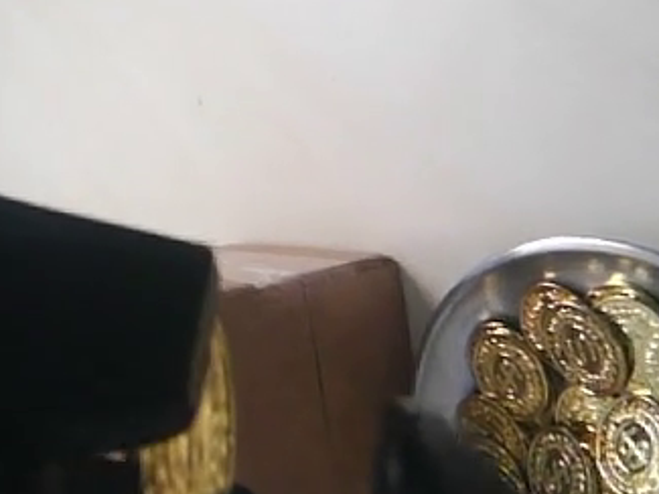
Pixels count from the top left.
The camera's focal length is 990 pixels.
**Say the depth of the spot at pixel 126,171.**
about 62.9 centimeters

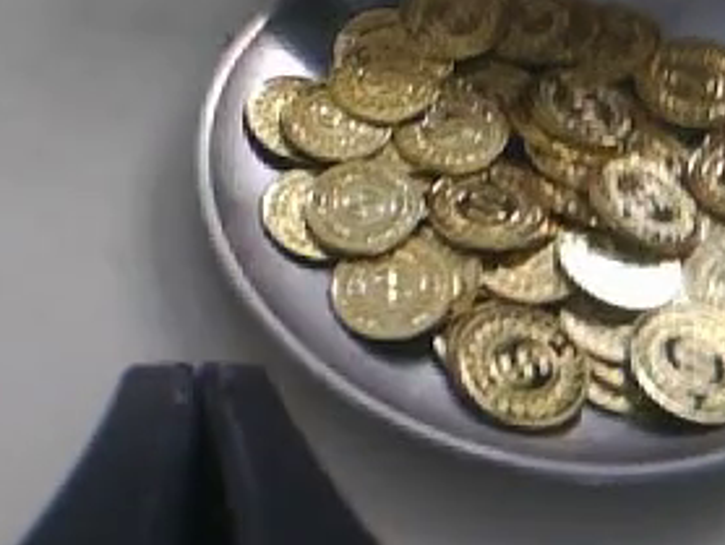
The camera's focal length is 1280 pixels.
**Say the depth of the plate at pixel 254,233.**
about 36.2 centimeters

